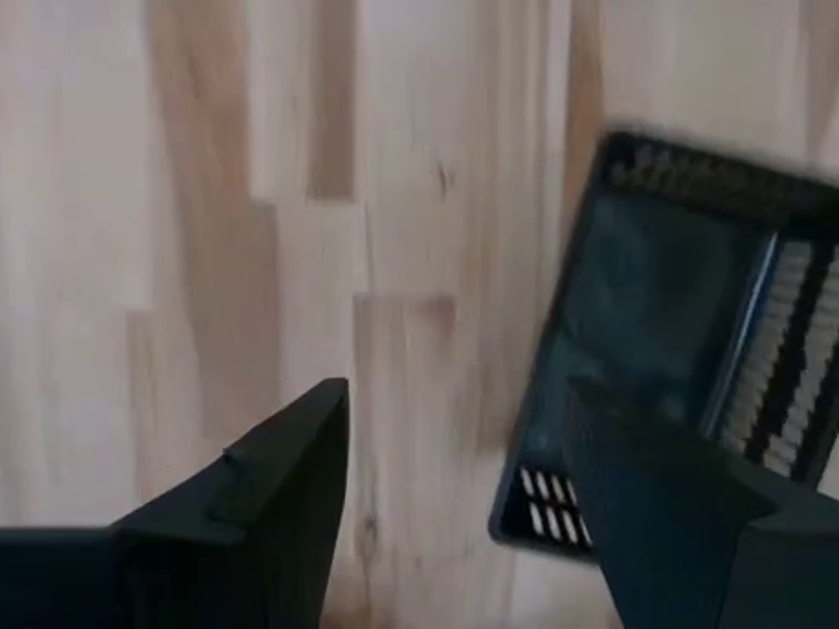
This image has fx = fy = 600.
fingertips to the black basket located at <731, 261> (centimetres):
20
